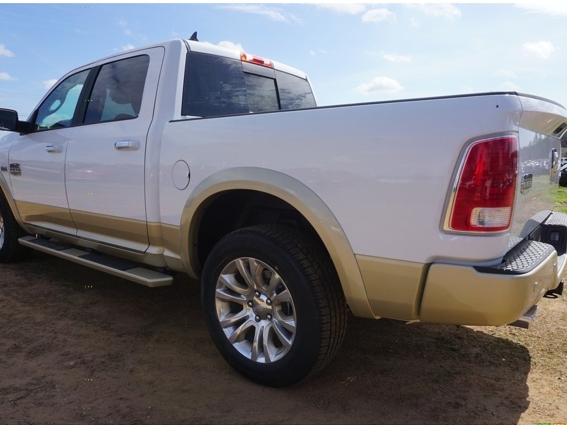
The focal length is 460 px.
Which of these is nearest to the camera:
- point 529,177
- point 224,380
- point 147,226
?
point 529,177

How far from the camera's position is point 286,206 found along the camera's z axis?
2.75m

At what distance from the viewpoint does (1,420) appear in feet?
7.55

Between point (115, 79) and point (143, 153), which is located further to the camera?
point (115, 79)

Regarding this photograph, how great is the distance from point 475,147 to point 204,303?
1.81 metres

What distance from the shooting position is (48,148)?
4.11m

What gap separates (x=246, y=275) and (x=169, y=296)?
1.84 m

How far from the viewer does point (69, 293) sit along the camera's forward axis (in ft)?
14.0

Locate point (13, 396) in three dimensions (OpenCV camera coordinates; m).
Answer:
(-1.50, 1.02, 2.52)

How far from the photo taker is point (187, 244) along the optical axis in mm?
3014

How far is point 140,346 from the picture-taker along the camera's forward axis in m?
3.20

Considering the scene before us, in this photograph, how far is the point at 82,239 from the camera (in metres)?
3.95

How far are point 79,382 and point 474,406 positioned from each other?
2247 mm

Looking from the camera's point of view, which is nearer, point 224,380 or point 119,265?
point 224,380

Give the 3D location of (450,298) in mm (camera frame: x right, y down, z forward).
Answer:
(739, 382, 2036)

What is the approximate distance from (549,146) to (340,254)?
1.44 meters

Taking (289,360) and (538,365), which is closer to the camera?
(289,360)

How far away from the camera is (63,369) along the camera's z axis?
284 cm

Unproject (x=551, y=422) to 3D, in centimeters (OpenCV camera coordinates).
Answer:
(137, 107, 235)

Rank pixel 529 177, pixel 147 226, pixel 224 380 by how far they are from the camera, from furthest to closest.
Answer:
pixel 147 226 → pixel 224 380 → pixel 529 177

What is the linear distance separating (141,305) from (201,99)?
1.88 m

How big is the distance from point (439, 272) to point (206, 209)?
5.11ft

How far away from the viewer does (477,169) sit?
1906 mm
